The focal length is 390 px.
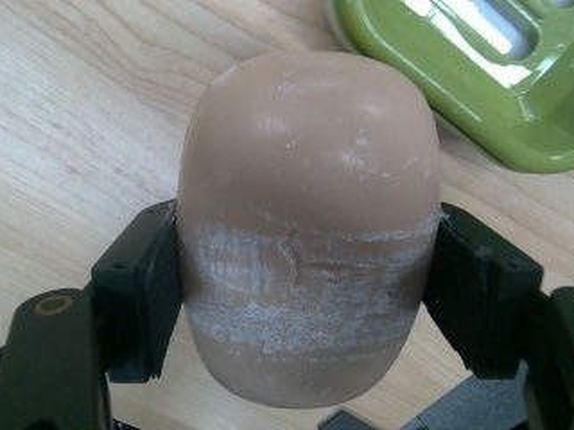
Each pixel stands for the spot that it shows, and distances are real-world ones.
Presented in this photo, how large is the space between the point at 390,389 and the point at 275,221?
0.531 ft

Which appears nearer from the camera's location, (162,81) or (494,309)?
(494,309)

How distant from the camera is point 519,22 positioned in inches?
4.70

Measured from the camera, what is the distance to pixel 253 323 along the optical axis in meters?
0.08

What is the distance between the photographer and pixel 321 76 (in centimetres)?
6.8

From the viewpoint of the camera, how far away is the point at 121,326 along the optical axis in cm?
6.7

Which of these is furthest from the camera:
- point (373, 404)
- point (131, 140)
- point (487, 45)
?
point (373, 404)

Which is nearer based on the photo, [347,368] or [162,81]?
[347,368]

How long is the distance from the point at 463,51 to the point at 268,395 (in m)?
0.12

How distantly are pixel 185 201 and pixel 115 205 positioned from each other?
0.09m

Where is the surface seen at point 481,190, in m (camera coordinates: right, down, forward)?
(0.074, -0.009, 0.149)

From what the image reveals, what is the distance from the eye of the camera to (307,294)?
78 millimetres

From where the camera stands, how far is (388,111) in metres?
0.07

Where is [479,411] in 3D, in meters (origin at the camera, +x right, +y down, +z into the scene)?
(0.586, 0.598, 1.192)

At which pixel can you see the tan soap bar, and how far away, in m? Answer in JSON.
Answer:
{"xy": [309, 223], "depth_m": 0.071}

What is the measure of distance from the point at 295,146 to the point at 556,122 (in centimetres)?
9.6

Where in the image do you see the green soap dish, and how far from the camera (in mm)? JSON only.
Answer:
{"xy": [517, 72], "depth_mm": 125}

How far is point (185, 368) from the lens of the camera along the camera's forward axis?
0.20 metres

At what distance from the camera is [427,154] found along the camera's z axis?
2.94 inches
